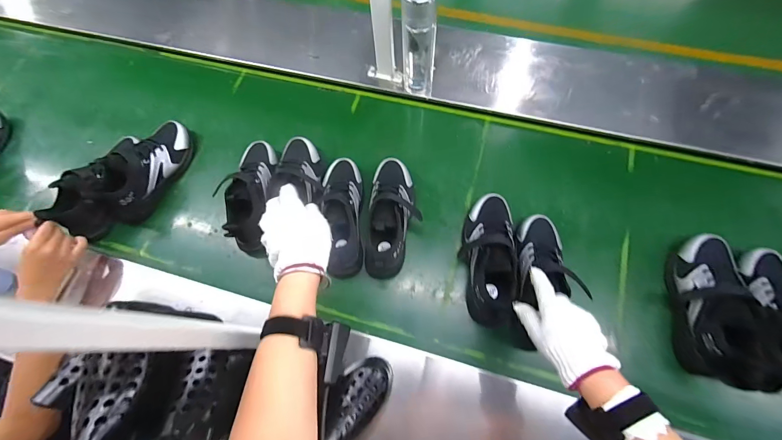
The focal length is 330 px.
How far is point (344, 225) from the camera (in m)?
0.641
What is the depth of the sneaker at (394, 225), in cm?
67.6
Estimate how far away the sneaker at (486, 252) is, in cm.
63.3
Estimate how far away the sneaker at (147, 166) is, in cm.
74.9
